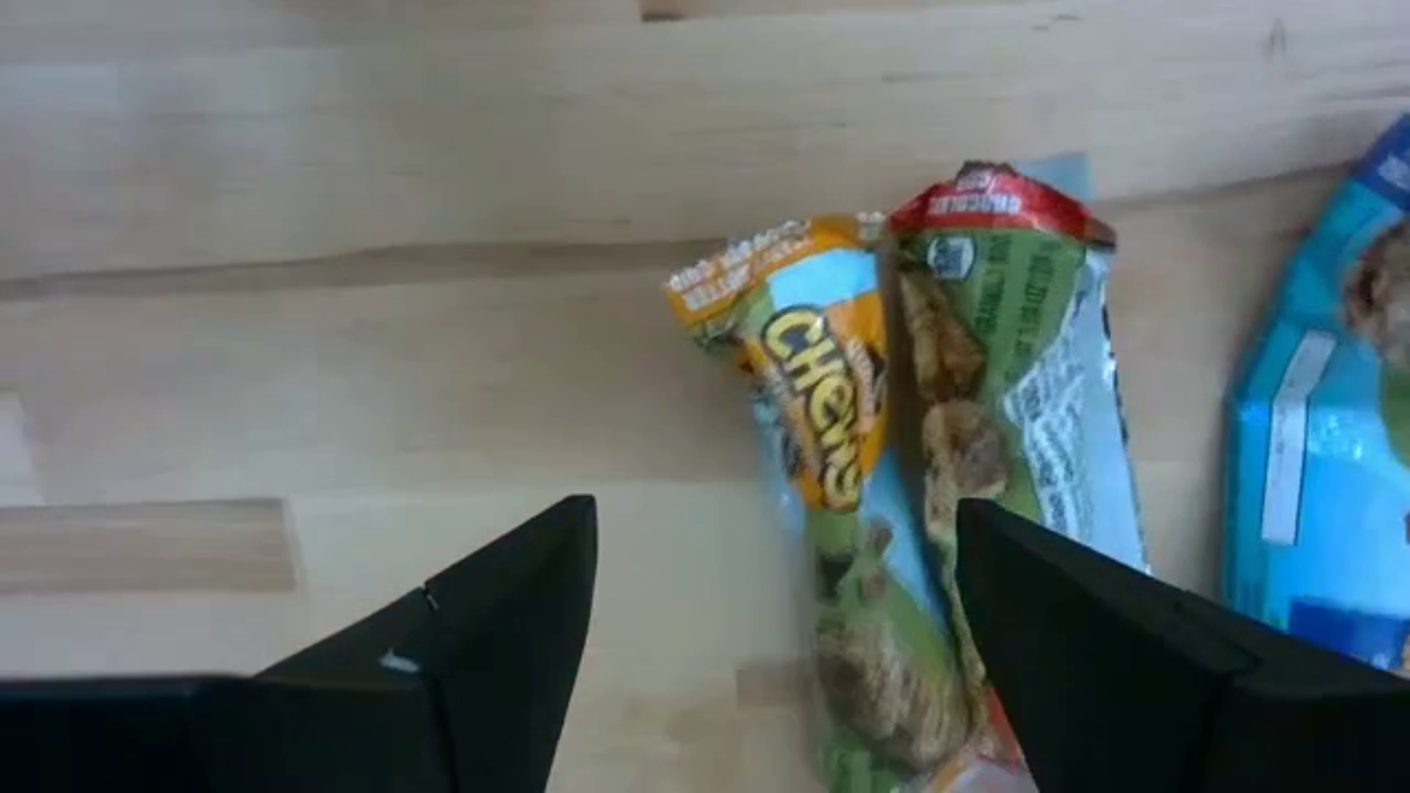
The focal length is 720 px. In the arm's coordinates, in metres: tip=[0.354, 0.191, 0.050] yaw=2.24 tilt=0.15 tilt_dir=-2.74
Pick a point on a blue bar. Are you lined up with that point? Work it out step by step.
Blue bar: pixel (1333, 441)
Going straight down, the gripper lands at: (752, 455)
Error right in the image ≈ 0.105 m
Error up in the image ≈ 0.007 m
Image right, in the arm's axes = (cos(yaw), sin(yaw)) = (cos(2.24), sin(2.24)) = (-0.620, 0.784)
Image up, in the arm's axes = (-sin(yaw), cos(yaw)) = (-0.784, -0.620)
Move = error right * image right + error up * image up = 0.105 * (-0.620, 0.784) + 0.007 * (-0.784, -0.620) = (-0.071, 0.078) m
Target = tip + move = (0.354, 0.191) + (-0.071, 0.078) = (0.283, 0.269) m
Distance to move = sqrt((-0.071)^2 + 0.078^2) = 0.105 m
Lined up (within 0.02 m)? 0.105 >= 0.02, so no
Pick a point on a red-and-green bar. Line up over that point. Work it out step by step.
Red-and-green bar: pixel (1018, 364)
Going straight down, the gripper lands at: (752, 455)
Error right in the image ≈ 0.042 m
Error up in the image ≈ 0.023 m
Image right, in the arm's axes = (cos(yaw), sin(yaw)) = (cos(2.24), sin(2.24)) = (-0.620, 0.784)
Image up, in the arm's axes = (-sin(yaw), cos(yaw)) = (-0.784, -0.620)
Move = error right * image right + error up * image up = 0.042 * (-0.620, 0.784) + 0.023 * (-0.784, -0.620) = (-0.044, 0.019) m
Target = tip + move = (0.354, 0.191) + (-0.044, 0.019) = (0.310, 0.210) m
Distance to move = sqrt((-0.044)^2 + 0.019^2) = 0.048 m
Lined up already (within 0.02 m)? 0.048 >= 0.02, so no
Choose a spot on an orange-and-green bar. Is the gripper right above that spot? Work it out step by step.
Orange-and-green bar: pixel (827, 441)
Going straight down, the gripper lands at: (752, 455)
Error right in the image ≈ 0.009 m
Error up in the image ≈ 0.010 m
Image right, in the arm's axes = (cos(yaw), sin(yaw)) = (cos(2.24), sin(2.24)) = (-0.620, 0.784)
Image up, in the arm's axes = (-sin(yaw), cos(yaw)) = (-0.784, -0.620)
Move = error right * image right + error up * image up = 0.009 * (-0.620, 0.784) + 0.010 * (-0.784, -0.620) = (-0.013, 0.001) m
Target = tip + move = (0.354, 0.191) + (-0.013, 0.001) = (0.341, 0.192) m
Distance to move = sqrt((-0.013)^2 + 0.001^2) = 0.013 m
Lined up (within 0.02 m)? 0.013 < 0.02, so yes
